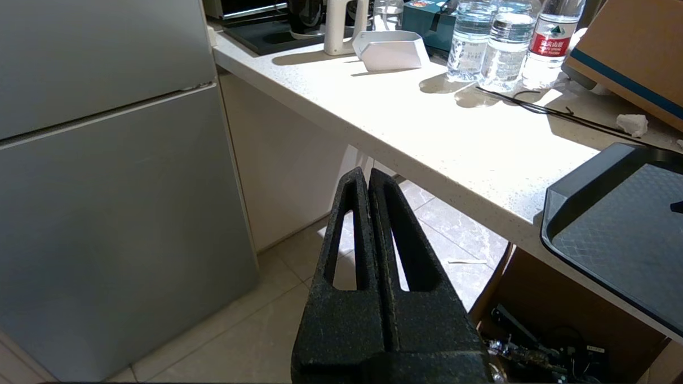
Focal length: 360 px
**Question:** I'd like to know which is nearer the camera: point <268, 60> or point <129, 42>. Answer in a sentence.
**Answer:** Point <129, 42> is in front.

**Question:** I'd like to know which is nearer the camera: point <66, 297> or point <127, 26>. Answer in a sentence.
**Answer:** Point <127, 26> is in front.

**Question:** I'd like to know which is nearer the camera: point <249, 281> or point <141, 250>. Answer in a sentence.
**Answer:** Point <141, 250> is in front.

